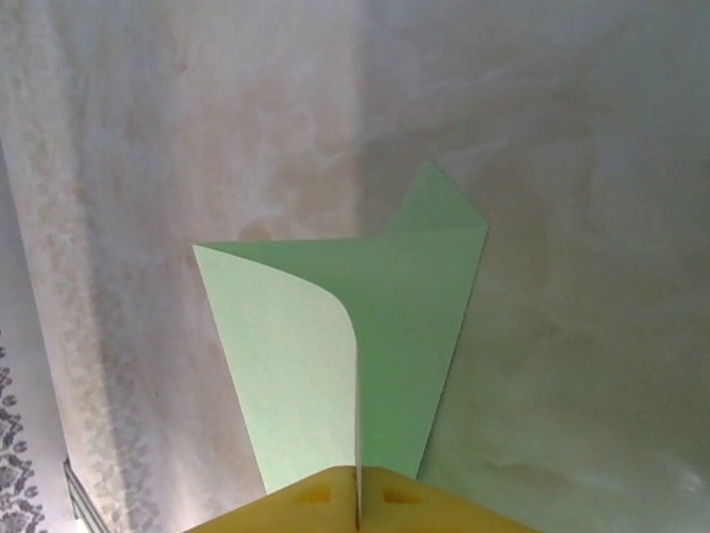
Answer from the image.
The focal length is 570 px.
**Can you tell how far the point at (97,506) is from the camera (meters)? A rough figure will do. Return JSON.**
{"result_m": 0.55}

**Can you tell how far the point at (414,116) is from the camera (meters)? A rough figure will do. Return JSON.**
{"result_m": 0.12}

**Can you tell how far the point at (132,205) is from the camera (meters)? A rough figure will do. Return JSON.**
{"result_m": 0.28}

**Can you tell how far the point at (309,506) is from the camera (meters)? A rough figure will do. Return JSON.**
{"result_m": 0.08}

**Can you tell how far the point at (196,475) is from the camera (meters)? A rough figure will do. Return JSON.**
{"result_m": 0.28}

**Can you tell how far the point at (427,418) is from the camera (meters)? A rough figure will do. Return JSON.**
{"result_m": 0.13}

